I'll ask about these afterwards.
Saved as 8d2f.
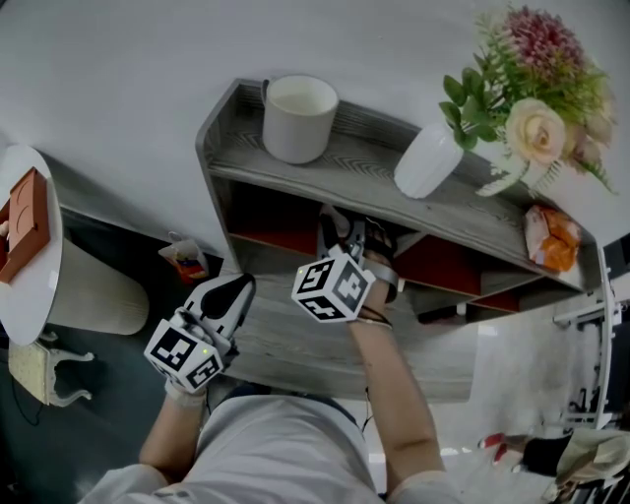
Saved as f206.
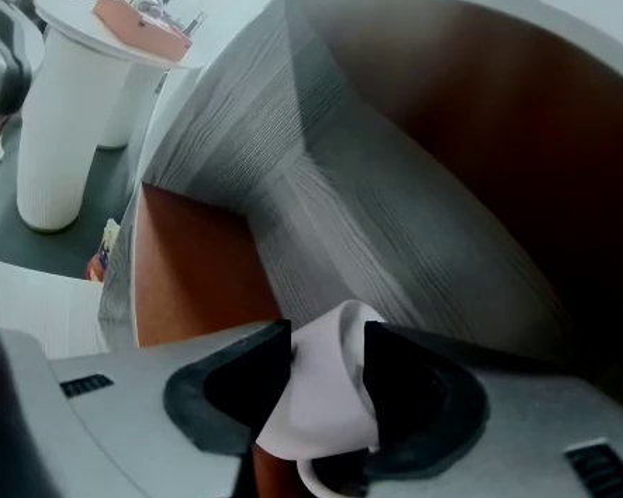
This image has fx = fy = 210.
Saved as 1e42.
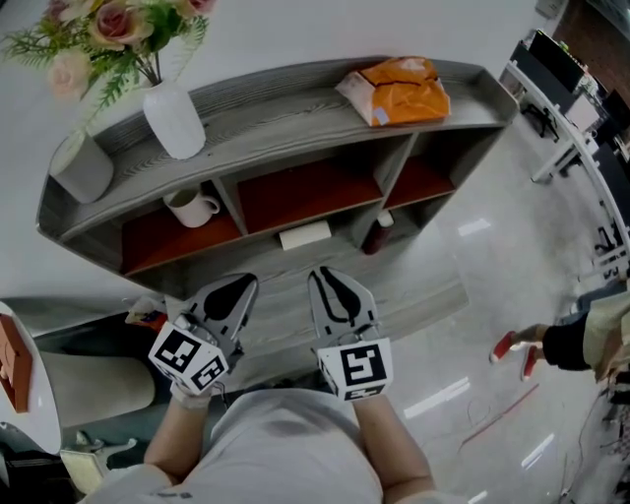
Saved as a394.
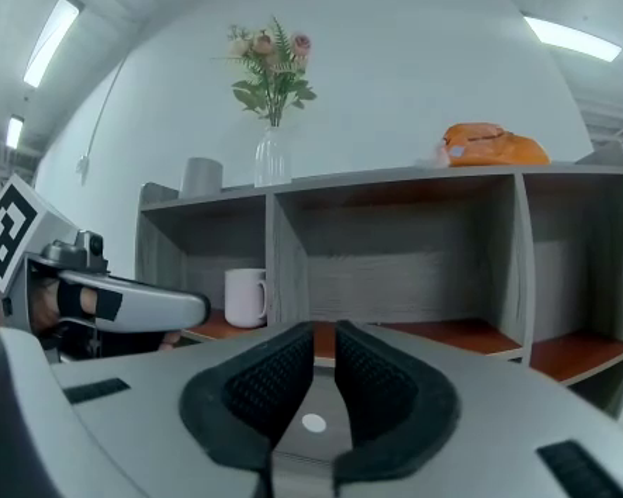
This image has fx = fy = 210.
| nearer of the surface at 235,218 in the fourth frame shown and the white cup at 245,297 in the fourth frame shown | the white cup at 245,297 in the fourth frame shown |
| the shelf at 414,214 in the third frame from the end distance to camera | 153 millimetres |
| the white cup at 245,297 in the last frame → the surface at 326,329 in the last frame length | 142 millimetres |
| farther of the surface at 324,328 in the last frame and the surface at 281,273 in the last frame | the surface at 324,328 in the last frame |
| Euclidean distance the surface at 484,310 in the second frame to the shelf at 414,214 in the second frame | 87 millimetres |
